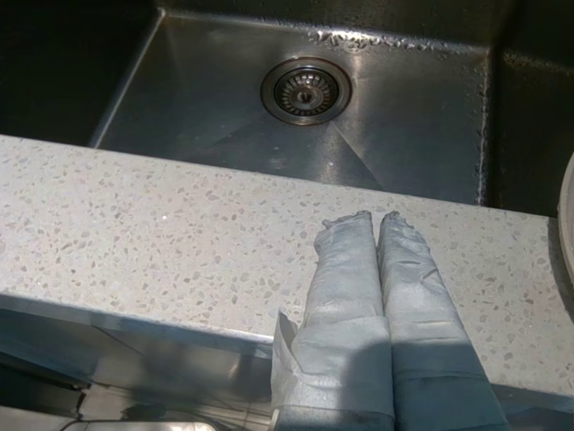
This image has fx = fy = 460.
The span of the drain strainer from edge to edge is 0.117 meters.
